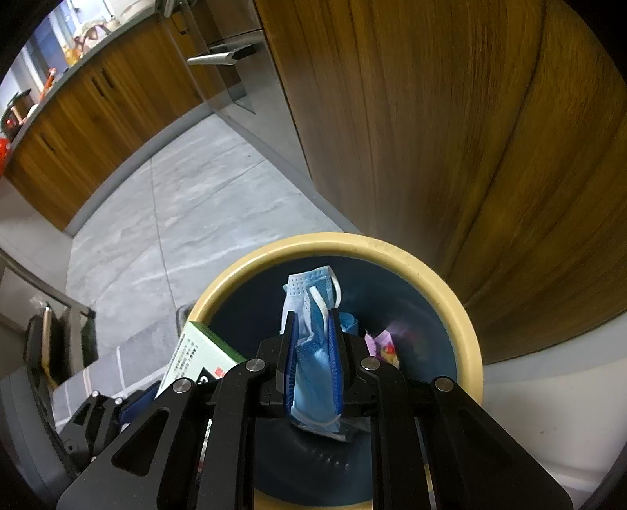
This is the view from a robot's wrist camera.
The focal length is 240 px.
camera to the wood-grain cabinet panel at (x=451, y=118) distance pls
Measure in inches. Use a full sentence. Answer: The camera sees the wood-grain cabinet panel at (x=451, y=118) at a depth of 4.8 inches.
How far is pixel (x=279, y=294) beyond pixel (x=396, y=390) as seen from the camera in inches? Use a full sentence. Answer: Compared with pixel (x=396, y=390), pixel (x=279, y=294) is farther from the lens by 7.6 inches.
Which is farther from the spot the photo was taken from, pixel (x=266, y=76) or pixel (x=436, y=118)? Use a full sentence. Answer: Checking pixel (x=266, y=76) against pixel (x=436, y=118), the farther from the camera turns out to be pixel (x=266, y=76).
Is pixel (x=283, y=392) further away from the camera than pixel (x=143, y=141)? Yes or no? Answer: no
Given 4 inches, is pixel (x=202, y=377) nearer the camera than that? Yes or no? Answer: no
